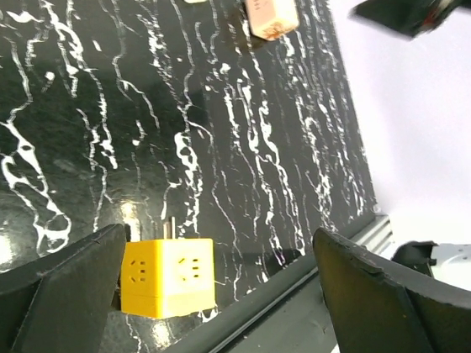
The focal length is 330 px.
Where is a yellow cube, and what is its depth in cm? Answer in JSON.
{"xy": [166, 273], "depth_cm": 24.8}
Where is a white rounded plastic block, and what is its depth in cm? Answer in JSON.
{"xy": [271, 7], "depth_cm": 46.8}
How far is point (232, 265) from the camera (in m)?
0.388
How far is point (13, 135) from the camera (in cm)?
24.0
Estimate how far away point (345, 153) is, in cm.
69.3
